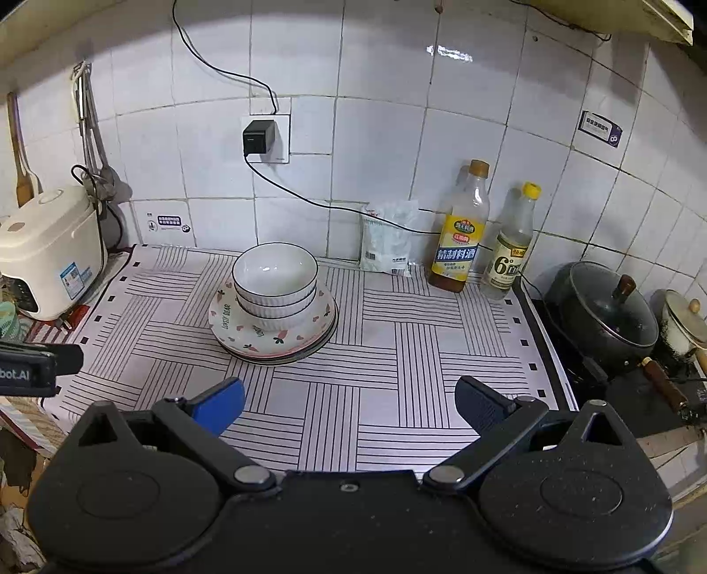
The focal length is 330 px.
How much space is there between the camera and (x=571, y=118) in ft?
1.45

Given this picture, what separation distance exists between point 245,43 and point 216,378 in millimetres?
541

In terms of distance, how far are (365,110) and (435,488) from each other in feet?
1.84

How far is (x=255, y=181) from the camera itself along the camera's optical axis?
0.58 metres

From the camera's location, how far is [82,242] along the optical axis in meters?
0.49

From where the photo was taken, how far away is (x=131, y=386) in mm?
417

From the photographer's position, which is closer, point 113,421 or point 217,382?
point 113,421

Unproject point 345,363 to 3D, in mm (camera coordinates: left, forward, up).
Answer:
(5, 492, -89)

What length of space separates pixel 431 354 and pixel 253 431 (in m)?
0.30

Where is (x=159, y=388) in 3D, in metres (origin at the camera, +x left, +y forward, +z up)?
(0.284, 0.424, -0.126)

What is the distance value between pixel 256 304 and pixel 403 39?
0.47 m

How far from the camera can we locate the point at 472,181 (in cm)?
50.9

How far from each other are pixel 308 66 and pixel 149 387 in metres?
0.56

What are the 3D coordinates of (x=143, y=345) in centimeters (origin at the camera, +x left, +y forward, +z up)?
(34.6, 47.5, -6.9)

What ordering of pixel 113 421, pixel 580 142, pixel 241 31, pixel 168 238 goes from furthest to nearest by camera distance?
pixel 168 238 > pixel 580 142 > pixel 241 31 > pixel 113 421

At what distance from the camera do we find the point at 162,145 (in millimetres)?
516

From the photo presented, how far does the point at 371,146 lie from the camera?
1.732ft

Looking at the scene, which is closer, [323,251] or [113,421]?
[113,421]

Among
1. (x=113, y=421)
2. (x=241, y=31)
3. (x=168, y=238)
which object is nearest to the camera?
(x=113, y=421)

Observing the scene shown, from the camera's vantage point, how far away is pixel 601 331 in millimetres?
465

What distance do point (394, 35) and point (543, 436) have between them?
0.56 meters

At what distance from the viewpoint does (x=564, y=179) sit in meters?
0.53

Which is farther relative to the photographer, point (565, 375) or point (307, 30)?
point (565, 375)
